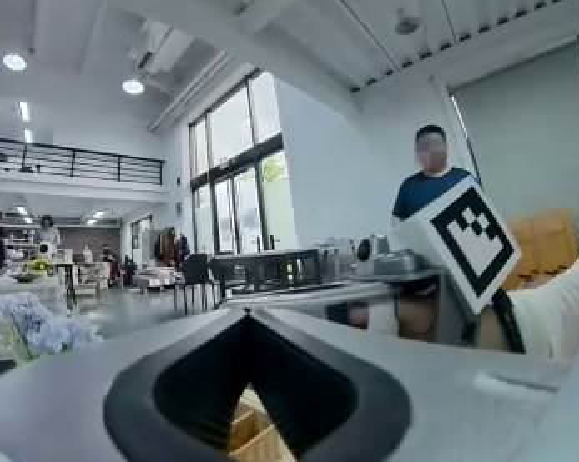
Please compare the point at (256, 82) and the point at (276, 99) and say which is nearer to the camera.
The point at (276, 99).

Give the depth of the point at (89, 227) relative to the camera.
About 518 cm.

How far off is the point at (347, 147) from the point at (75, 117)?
About 613 cm.

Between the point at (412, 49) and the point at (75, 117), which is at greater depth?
The point at (75, 117).

